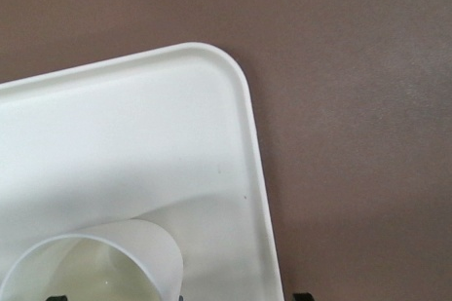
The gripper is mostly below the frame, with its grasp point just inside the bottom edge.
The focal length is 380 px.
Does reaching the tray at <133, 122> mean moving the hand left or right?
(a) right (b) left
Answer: b
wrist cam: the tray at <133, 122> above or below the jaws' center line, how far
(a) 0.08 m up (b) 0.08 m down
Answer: a
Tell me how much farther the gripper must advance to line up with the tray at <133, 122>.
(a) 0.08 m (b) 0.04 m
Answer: a
